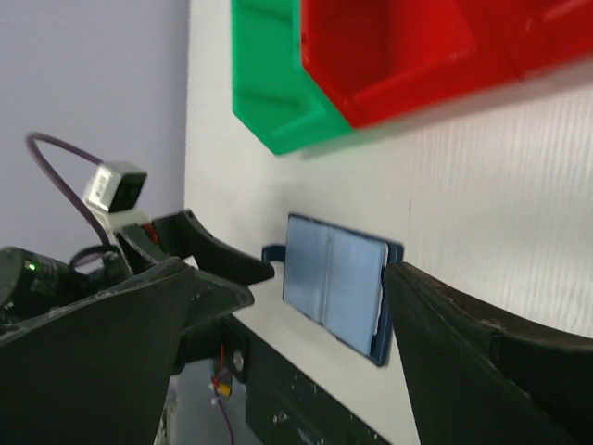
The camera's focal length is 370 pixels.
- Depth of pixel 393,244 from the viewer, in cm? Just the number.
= 28.4
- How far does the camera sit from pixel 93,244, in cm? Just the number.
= 72.9
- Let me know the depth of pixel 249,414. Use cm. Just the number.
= 50.0
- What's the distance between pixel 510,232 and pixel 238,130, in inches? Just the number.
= 16.0
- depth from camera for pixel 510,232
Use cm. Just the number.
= 21.2
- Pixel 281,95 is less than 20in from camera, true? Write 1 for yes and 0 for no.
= 1
